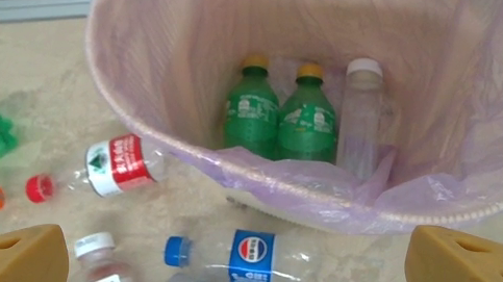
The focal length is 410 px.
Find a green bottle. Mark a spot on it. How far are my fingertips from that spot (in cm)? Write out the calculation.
Where the fingertips would meet: pixel (235, 244), depth ≈ 9.4 cm
Green bottle: pixel (308, 132), depth ≈ 42.9 cm
Forward = object depth - fingertip depth = 42.9 - 9.4 = 33.5 cm
Right of the fingertips ≈ 7.8 cm
Down from the fingertips ≈ 0.4 cm
Distance = √(forward² + right² + down²) = √(33.5² + 7.8² + 0.4²) = 34.4 cm
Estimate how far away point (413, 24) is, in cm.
38.6
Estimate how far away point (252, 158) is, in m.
0.19
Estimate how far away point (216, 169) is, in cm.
18.7
